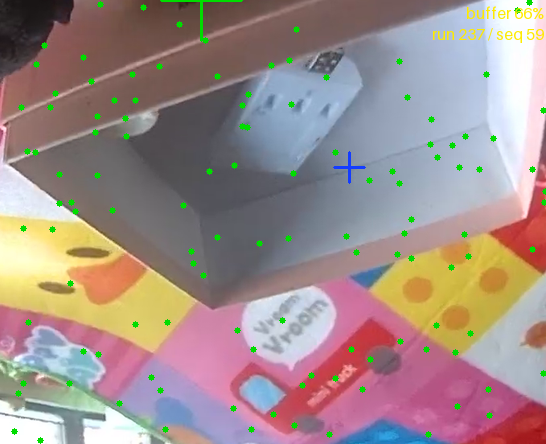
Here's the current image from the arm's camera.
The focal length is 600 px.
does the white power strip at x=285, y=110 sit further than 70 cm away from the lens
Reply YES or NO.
NO
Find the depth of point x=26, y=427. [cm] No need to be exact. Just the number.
256
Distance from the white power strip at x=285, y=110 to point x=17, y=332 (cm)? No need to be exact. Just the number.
39
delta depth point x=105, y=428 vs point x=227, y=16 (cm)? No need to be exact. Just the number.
276
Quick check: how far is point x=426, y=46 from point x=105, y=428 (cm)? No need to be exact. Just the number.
306
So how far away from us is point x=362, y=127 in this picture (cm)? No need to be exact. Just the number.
33
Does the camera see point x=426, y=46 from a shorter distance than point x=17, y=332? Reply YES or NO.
YES
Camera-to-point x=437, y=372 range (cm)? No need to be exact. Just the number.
49
